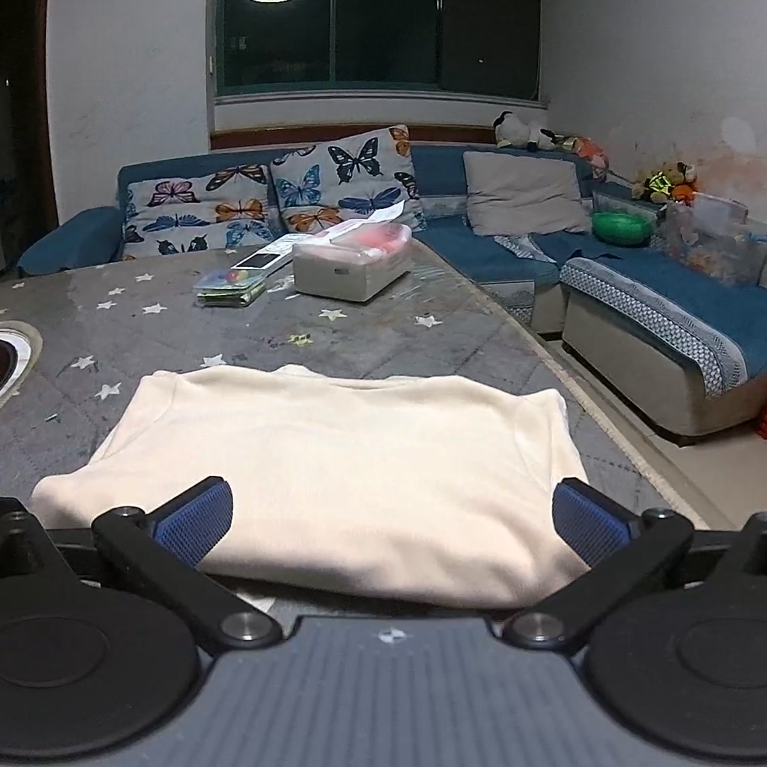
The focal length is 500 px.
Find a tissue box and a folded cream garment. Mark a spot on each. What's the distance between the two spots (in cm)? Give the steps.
Tissue box: at (351, 266), depth: about 47.5 cm
Folded cream garment: at (338, 466), depth: about 23.8 cm
Offset across the image: about 14.4 cm
Depth offset = 47.5 - 23.8 = 23.7 cm
Straight-line distance = sqrt(offset across the image^2 + depth offset^2) = sqrt(14.4^2 + 23.7^2) = 27.7 cm
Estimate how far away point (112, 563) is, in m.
0.075
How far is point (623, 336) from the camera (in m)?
1.466
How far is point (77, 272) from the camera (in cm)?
60.8
